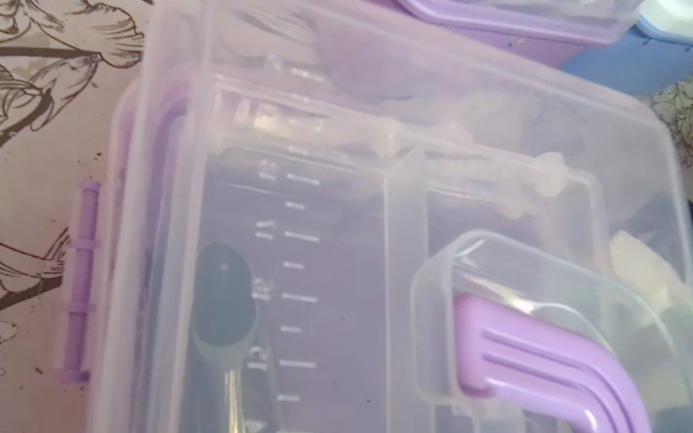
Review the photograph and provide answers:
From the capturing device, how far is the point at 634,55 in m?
0.33

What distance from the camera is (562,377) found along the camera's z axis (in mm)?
103

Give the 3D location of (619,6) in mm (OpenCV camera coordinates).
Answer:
(129, -92, 255)

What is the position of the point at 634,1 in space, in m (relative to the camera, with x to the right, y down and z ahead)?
(0.137, -0.095, 0.258)

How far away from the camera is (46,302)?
16.9 cm

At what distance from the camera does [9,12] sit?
7.82 inches

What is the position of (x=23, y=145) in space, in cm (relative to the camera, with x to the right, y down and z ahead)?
(-12.7, -2.6, 18.4)

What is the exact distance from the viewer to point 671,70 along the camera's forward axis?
36.5 centimetres

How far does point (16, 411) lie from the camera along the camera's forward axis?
0.503 feet

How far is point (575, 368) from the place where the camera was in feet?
0.34

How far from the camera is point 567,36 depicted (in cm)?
25.7

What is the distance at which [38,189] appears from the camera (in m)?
0.18
